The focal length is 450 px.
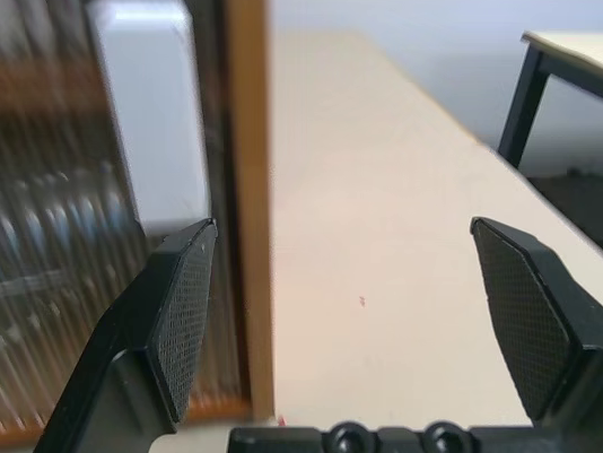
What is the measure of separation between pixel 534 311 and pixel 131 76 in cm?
10.5

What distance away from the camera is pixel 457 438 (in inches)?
2.54

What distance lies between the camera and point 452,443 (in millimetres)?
65

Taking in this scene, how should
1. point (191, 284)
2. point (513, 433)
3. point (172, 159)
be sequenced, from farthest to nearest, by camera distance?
point (172, 159) > point (191, 284) > point (513, 433)

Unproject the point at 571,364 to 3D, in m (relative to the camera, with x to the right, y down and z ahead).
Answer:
(0.042, 0.022, 0.070)

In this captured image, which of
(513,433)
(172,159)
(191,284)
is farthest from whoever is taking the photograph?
(172,159)

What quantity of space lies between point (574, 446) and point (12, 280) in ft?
0.562

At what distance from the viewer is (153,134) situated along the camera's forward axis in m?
0.121

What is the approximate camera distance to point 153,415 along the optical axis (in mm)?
77

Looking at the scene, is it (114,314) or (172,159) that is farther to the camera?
(172,159)

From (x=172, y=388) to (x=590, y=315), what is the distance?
71mm

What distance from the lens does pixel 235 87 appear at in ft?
0.416

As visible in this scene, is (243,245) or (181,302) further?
(243,245)

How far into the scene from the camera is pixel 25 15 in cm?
11.1

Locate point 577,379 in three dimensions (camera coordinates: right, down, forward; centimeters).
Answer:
(4.4, 2.4, 7.1)

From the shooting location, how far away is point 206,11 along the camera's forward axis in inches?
4.56

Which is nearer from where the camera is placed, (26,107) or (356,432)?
(356,432)

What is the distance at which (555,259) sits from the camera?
84 mm

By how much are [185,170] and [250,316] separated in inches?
3.02

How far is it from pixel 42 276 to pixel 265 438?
13.1cm

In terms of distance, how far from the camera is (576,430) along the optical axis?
0.073 meters

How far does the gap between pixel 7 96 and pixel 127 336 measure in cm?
9.1

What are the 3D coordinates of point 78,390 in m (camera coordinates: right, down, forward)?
(-0.032, 0.023, 0.064)
